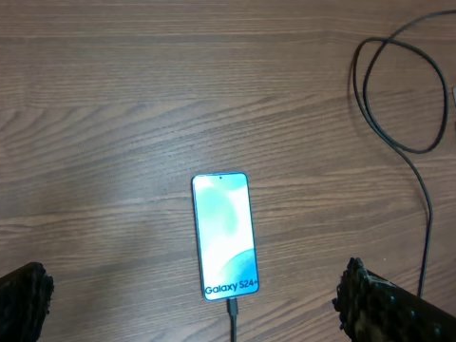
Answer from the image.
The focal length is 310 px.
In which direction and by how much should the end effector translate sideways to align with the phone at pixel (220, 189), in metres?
right: 0.028 metres
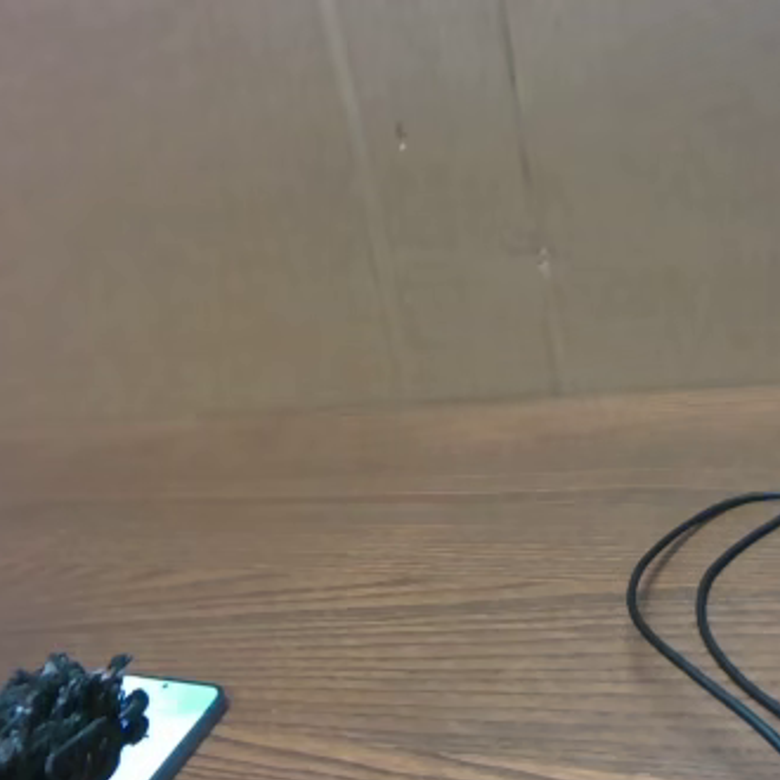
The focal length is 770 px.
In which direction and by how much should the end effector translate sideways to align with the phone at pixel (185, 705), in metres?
left: 0.152 metres
